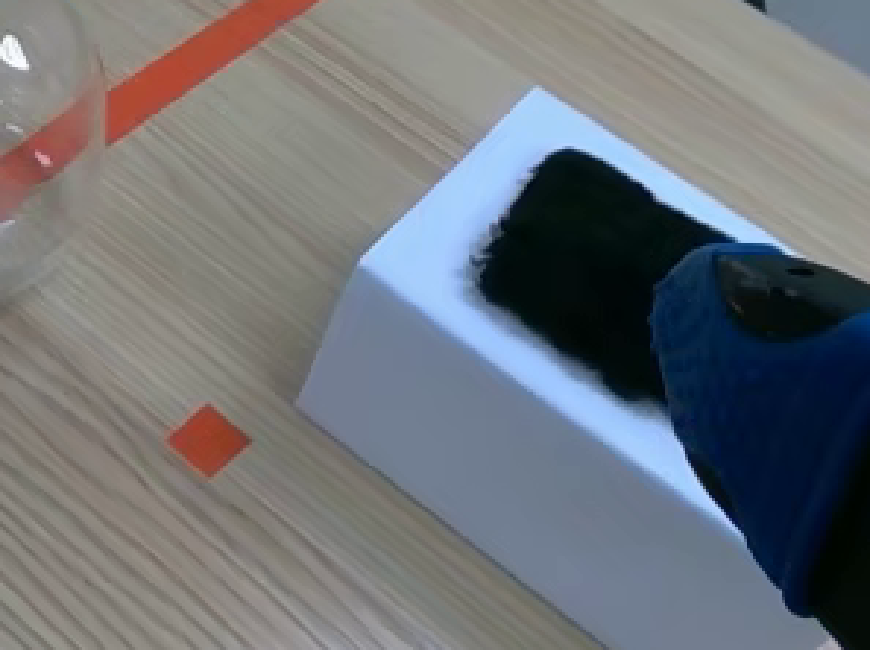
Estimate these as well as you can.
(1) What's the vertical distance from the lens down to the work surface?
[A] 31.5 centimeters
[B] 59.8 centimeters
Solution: [A] 31.5 centimeters
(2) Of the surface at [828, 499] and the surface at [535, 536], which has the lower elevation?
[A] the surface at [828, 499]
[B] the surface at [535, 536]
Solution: [B] the surface at [535, 536]
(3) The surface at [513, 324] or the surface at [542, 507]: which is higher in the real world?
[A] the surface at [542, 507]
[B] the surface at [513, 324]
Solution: [B] the surface at [513, 324]
